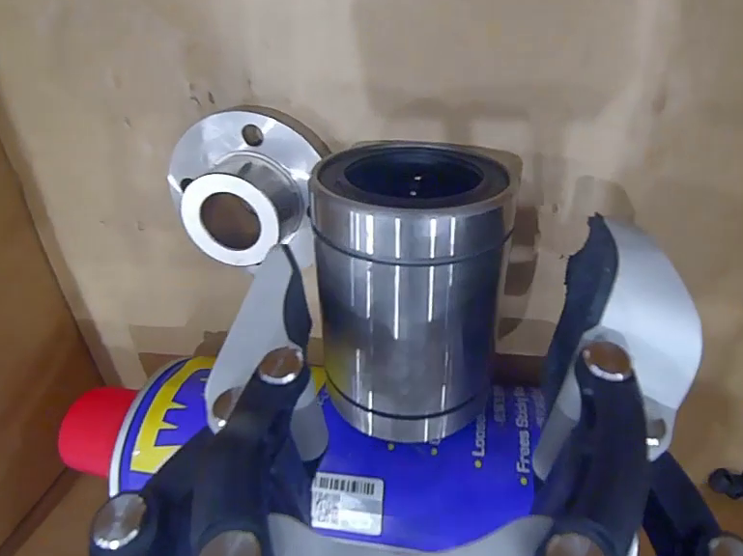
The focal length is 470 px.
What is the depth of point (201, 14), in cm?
12.5
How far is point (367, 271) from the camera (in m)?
0.100
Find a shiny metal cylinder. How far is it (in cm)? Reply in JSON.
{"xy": [412, 226], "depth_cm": 9.3}
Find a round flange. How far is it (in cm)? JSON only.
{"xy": [240, 170], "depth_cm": 13.1}
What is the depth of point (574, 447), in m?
0.073
